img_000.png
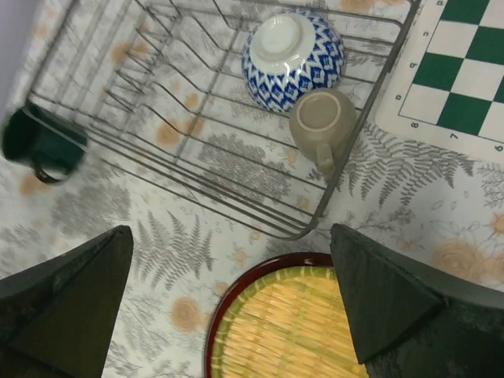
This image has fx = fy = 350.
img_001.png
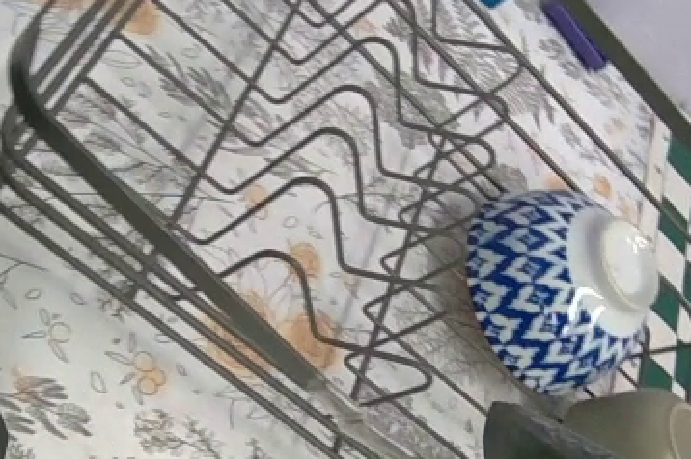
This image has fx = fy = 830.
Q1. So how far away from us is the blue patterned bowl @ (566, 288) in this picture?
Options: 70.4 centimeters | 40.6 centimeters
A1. 40.6 centimeters

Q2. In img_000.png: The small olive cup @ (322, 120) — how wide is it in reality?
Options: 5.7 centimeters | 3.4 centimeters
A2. 5.7 centimeters

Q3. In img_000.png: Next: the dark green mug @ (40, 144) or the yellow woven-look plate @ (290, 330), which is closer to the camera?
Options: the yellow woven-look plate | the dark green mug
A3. the yellow woven-look plate

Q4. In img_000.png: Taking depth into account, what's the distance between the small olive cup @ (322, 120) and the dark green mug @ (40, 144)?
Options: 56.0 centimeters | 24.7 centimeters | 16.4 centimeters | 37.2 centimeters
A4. 37.2 centimeters

